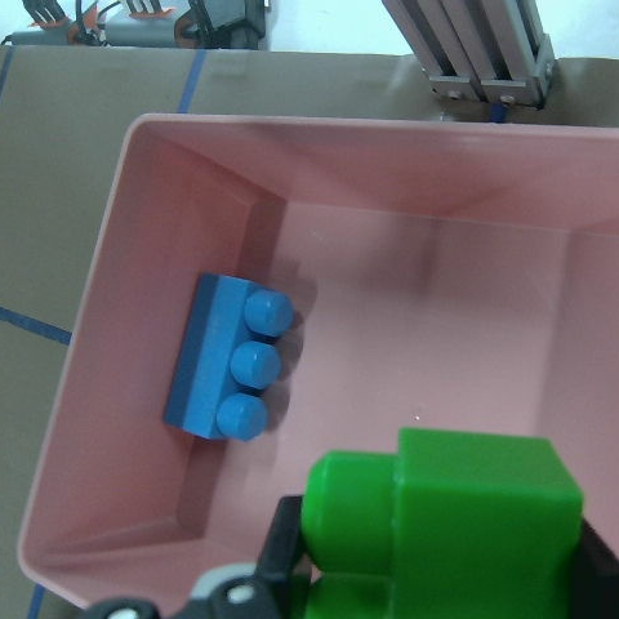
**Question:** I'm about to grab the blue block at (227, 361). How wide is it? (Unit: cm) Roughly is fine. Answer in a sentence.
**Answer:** Side to side, the width of the blue block at (227, 361) is about 6 cm.

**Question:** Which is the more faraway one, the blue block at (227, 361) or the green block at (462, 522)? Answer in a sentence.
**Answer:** As for the blue block at (227, 361) and the green block at (462, 522), the farther away is the blue block.

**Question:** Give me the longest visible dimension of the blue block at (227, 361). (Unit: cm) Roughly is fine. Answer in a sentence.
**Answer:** At full length, the blue block at (227, 361) measures close to 9 cm.

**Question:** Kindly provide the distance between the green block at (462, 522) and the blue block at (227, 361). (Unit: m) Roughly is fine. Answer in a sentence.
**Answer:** The distance of the green block at (462, 522) from the blue block at (227, 361) is about 0.25 m.

